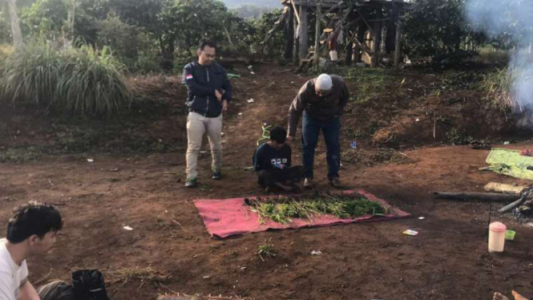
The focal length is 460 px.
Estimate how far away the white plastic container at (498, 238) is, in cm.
389.8
